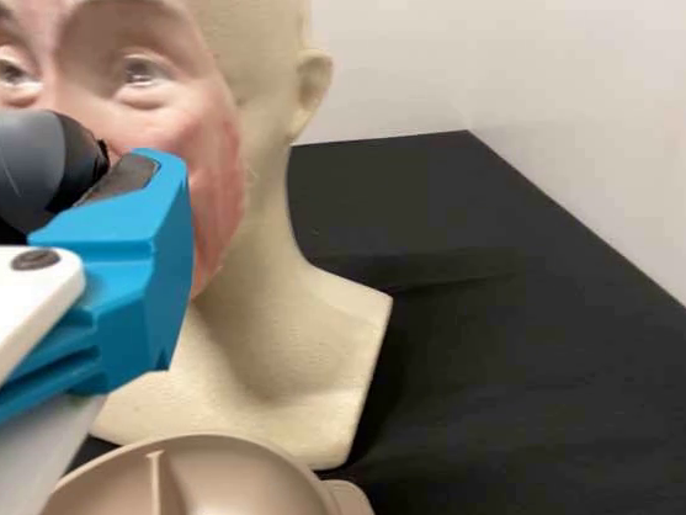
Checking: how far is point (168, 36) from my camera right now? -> 20.9 cm, roughly.
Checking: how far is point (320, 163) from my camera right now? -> 85.0 cm, roughly.
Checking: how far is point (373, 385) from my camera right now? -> 39.9 cm, roughly.
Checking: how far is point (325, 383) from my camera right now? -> 33.9 cm, roughly.
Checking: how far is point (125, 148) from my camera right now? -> 21.2 cm, roughly.
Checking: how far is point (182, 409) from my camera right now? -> 34.3 cm, roughly.
